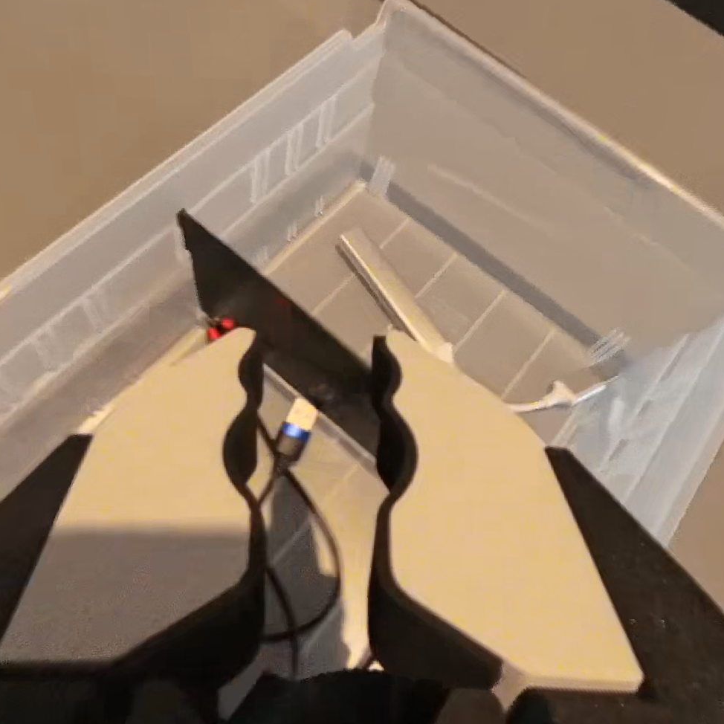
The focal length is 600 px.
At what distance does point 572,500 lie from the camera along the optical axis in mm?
88

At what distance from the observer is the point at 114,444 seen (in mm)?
89

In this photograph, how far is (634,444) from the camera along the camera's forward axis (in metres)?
0.25

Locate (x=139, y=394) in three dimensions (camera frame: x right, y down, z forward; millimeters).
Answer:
(-39, 6, 101)

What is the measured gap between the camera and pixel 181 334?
0.971ft

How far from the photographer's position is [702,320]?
0.945 ft

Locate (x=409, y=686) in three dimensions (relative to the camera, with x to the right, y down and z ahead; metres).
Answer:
(0.018, 0.136, 0.249)

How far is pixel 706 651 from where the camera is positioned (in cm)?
6.9

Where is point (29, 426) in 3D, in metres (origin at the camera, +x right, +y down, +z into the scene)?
(-0.138, 0.027, 0.237)

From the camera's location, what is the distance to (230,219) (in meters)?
0.27

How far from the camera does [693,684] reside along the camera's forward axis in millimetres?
65

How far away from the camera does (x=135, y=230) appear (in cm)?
21.8
